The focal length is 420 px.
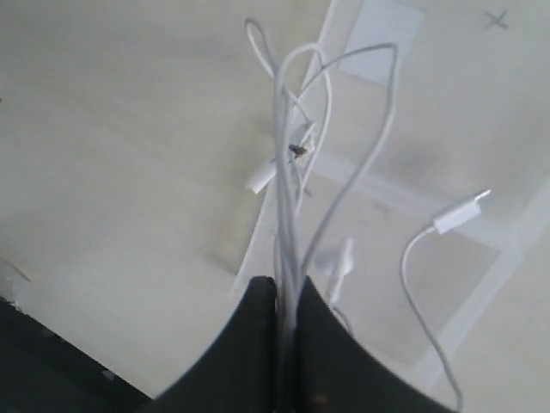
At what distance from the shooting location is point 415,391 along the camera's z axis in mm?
65

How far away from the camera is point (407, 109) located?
0.185 metres

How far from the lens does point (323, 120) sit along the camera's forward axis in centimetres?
20.0

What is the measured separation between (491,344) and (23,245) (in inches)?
12.33

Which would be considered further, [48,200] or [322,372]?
[48,200]

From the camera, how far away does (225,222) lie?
242 millimetres

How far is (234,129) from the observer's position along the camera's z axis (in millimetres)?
219

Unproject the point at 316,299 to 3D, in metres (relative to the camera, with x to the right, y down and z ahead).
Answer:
(0.010, 0.026, 0.100)

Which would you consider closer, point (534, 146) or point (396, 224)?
point (534, 146)

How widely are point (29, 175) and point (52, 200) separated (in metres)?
0.023

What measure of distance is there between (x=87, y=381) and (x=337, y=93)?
1.247 feet

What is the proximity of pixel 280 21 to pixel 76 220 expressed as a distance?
0.192 m

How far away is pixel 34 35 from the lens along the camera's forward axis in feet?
0.808

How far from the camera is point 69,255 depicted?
0.302 meters

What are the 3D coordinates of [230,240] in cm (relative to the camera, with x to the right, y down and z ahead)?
(-2.5, 2.9, 24.6)

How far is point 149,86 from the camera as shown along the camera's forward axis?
229 millimetres

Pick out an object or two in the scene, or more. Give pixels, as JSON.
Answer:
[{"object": "thin white earphone cable", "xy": [281, 216]}]

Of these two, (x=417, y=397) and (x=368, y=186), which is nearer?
(x=417, y=397)
